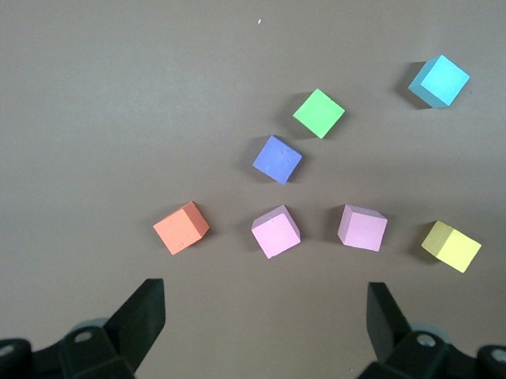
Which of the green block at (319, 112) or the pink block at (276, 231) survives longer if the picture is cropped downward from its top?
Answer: the pink block
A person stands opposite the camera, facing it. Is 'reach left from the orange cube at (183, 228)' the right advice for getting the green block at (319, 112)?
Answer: yes
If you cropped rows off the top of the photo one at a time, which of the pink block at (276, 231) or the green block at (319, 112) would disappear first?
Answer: the green block
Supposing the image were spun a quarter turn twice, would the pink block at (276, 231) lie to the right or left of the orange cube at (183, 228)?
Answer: left
